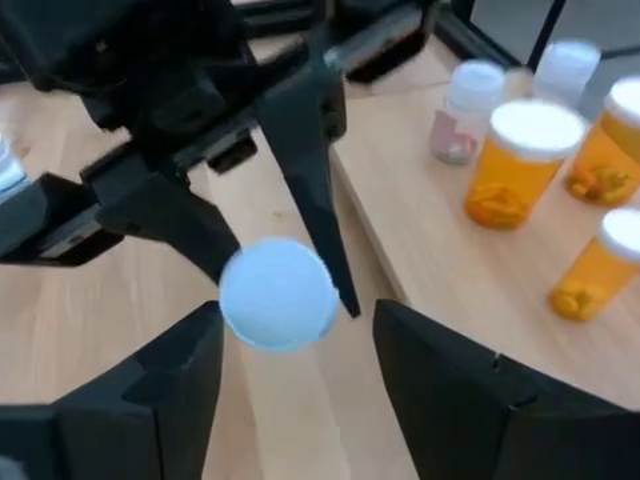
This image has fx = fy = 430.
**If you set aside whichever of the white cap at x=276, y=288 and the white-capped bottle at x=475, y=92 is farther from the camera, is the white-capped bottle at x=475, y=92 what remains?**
No

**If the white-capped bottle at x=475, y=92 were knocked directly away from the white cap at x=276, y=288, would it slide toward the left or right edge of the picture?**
Right

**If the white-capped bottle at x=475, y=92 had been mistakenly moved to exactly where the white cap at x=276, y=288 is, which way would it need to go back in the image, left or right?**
Right

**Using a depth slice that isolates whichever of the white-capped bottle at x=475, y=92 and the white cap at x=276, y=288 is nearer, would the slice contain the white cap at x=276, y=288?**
Yes

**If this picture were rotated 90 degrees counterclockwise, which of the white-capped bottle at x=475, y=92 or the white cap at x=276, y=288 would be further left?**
The white-capped bottle

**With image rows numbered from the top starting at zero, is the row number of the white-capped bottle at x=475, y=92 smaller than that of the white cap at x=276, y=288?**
Yes

